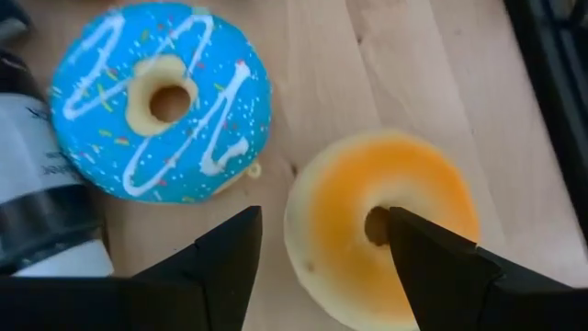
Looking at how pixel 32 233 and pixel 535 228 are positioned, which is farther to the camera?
pixel 535 228

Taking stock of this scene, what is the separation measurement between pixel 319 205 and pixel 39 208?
98 millimetres

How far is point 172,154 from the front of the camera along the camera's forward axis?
0.110 m

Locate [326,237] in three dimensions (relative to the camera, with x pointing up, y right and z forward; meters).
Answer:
(-0.025, 0.011, 0.109)

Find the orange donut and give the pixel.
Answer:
(386, 231)

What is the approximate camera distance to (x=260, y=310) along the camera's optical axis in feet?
0.450

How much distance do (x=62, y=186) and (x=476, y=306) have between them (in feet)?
0.438

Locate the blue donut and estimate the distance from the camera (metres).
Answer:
[161,102], 0.136 metres

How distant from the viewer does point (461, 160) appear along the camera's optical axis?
160mm

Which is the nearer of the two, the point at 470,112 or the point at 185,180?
the point at 185,180

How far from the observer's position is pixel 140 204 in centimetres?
13.5

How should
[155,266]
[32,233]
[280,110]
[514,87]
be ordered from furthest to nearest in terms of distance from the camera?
[514,87] > [280,110] > [32,233] > [155,266]

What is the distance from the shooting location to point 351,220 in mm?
110

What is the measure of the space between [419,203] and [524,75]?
4.84 inches

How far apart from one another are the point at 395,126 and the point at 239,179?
85 millimetres

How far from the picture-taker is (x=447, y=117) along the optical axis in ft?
0.529

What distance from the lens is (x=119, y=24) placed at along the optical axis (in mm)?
112

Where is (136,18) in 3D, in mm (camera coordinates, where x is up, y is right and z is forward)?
(58, -62, 114)

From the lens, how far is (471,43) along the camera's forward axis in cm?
16.8
